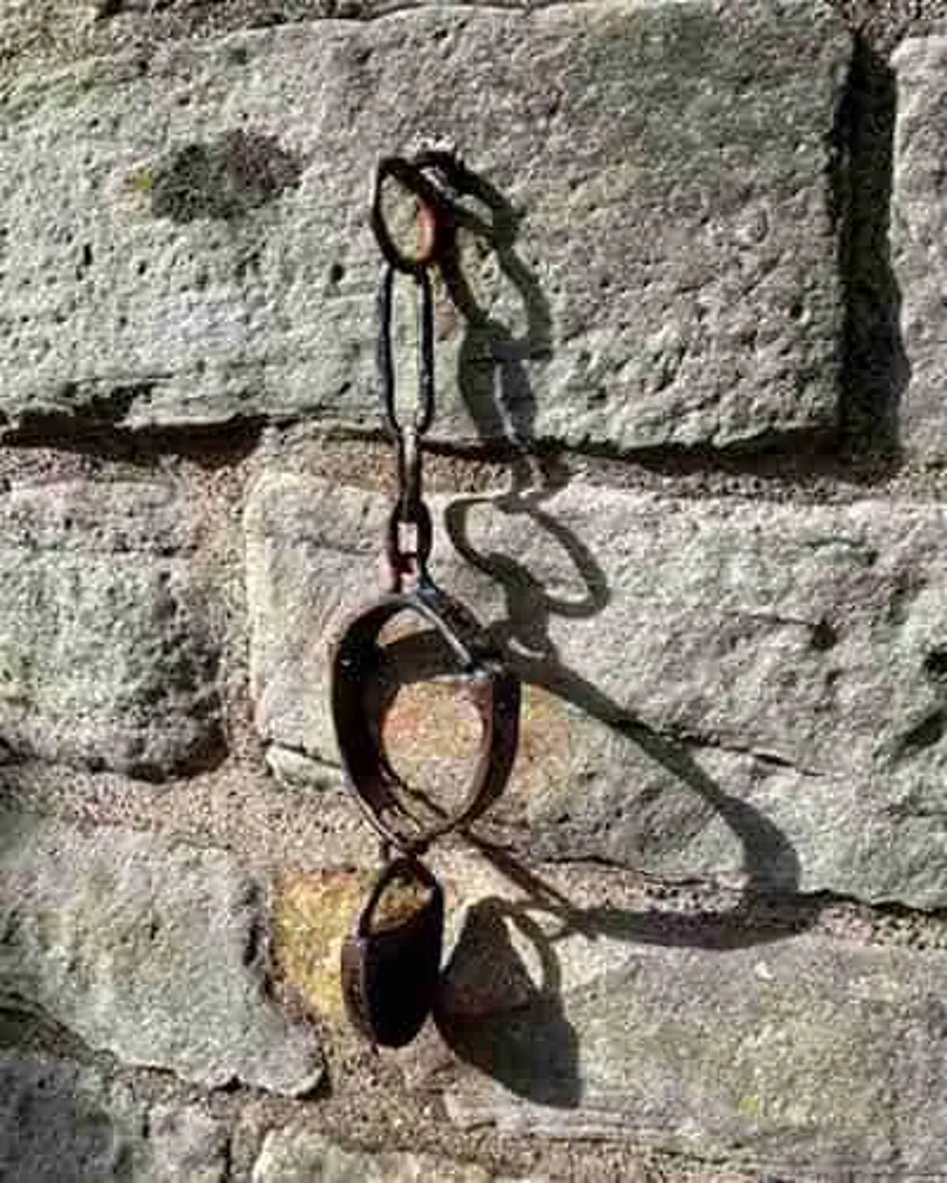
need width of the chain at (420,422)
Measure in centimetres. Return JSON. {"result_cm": 2.9}
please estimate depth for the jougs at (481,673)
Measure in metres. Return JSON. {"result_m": 1.196}
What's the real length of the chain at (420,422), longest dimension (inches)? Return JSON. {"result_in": 9.3}
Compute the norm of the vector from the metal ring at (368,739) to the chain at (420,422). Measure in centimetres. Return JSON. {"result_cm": 18.9}
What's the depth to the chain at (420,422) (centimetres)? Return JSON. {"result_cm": 123.6}
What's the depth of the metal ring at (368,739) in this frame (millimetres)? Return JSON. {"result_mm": 1291}
